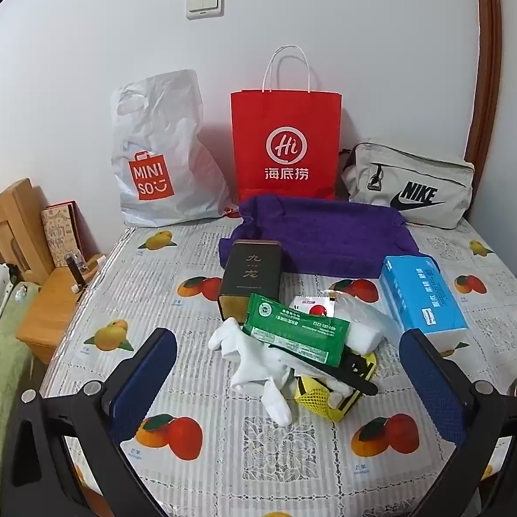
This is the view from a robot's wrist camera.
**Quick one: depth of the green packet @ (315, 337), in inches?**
11.4 in

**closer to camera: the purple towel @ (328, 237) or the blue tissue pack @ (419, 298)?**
the blue tissue pack

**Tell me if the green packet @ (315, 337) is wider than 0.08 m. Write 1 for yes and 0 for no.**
0

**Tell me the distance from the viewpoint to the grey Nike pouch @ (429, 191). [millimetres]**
561 mm

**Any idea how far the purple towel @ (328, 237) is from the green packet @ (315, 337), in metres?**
0.275 m

